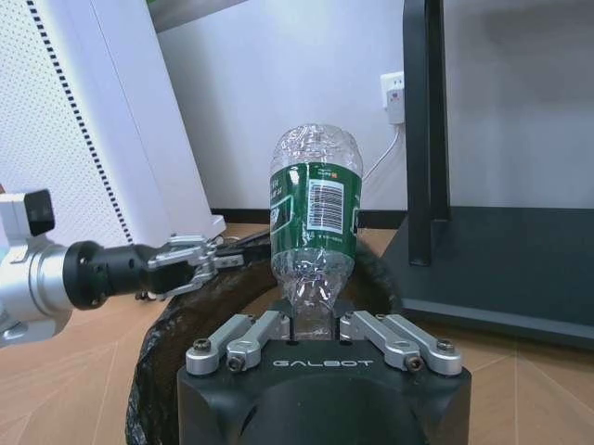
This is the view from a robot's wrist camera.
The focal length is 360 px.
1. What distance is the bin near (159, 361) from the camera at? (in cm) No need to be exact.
33
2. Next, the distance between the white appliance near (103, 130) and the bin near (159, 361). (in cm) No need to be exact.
67
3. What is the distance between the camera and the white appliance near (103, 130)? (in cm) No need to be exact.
82
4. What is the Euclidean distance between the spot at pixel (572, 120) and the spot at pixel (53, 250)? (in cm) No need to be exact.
96
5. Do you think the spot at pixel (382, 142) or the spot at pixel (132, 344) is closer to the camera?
spot at pixel (132, 344)
